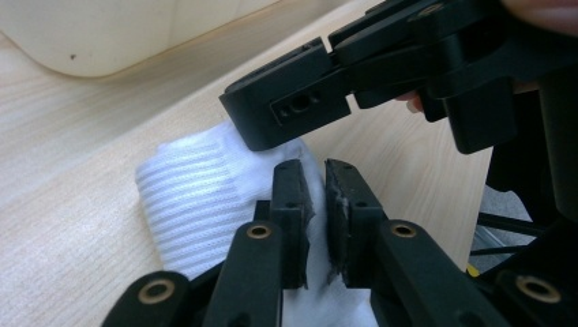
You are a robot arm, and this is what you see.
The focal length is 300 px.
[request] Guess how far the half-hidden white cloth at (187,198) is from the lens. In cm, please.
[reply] 8.7 cm
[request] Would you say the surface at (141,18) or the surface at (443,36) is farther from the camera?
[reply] The surface at (141,18)
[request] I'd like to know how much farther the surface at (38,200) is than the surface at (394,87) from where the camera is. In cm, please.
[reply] 2.1 cm
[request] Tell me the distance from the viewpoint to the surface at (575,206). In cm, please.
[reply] 11.4 cm
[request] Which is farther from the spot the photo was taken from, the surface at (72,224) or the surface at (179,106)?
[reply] The surface at (179,106)
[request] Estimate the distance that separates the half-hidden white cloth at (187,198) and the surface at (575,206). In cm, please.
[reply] 14.4 cm
